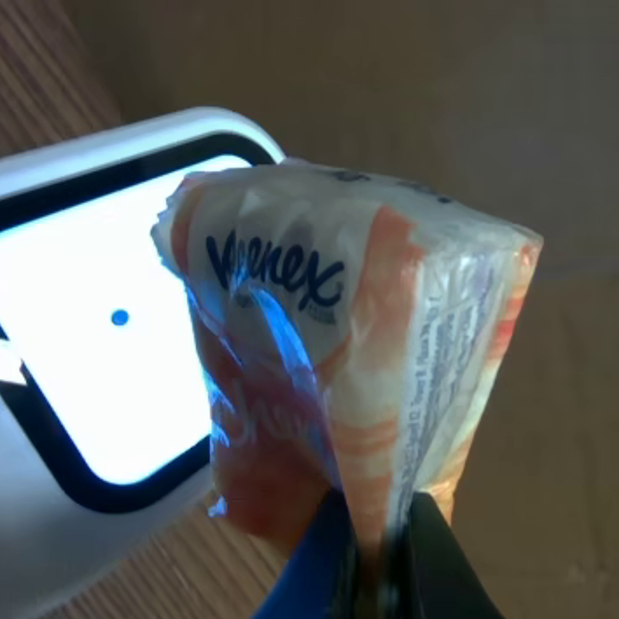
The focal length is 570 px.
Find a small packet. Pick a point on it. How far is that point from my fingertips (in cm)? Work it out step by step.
Where the fingertips would meet: pixel (394, 520), depth ≈ 9.5 cm
Small packet: pixel (355, 280), depth ≈ 6.9 cm
Forward = object depth − fingertip depth = 6.9 − 9.5 = -2.6 cm
Right of the fingertips ≈ -0.5 cm
Down from the fingertips ≈ -3.9 cm
Distance = √(forward² + right² + down²) = √((-2.6)² + (-0.5)² + (-3.9)²) = 4.7 cm
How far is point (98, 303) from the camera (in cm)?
12.3
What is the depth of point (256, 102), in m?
0.216
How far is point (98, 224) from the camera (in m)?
0.125
